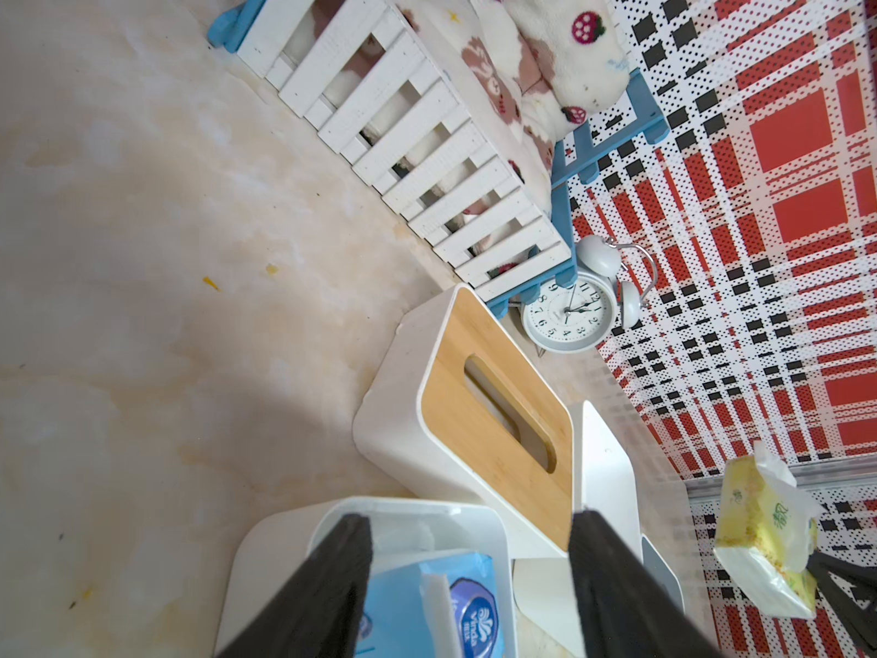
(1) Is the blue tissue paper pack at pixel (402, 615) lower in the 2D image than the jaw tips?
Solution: Yes.
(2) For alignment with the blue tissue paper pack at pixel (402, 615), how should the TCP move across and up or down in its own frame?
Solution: Left 2.5 centimetres and down 7.0 centimetres.
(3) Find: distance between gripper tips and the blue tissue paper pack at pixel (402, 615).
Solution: Roughly 7.6 centimetres.
